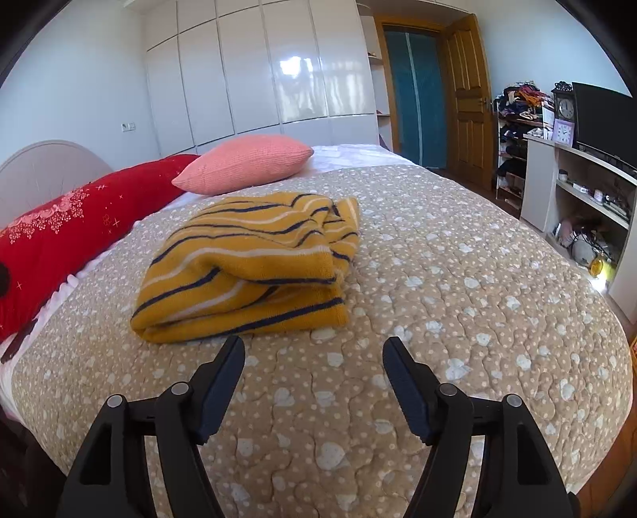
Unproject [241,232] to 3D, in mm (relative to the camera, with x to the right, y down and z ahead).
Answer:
(-57, -33, 185)

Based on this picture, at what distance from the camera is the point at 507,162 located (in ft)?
4.839

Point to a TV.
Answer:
[605, 125]

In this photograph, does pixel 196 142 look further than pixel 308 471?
Yes

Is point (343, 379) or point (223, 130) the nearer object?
point (343, 379)

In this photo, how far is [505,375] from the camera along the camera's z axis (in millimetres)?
117

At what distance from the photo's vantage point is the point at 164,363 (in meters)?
0.169

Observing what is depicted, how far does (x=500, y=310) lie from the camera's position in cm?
16.2

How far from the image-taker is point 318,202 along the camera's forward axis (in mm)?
272

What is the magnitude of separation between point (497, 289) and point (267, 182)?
2.111 feet

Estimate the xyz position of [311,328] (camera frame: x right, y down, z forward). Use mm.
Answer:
(-2, 43, 188)

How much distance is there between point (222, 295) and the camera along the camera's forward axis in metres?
0.177

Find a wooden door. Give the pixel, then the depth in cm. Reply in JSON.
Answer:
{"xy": [466, 100], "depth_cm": 179.4}

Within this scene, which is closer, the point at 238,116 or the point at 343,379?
the point at 343,379

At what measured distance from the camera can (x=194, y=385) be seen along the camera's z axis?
7.3 centimetres

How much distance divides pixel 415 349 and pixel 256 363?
11.3 cm

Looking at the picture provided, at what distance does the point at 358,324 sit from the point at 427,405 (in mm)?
120

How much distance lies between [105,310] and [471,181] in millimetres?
3100

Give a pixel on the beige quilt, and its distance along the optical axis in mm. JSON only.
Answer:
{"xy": [458, 287], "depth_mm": 196}

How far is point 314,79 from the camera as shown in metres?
1.635
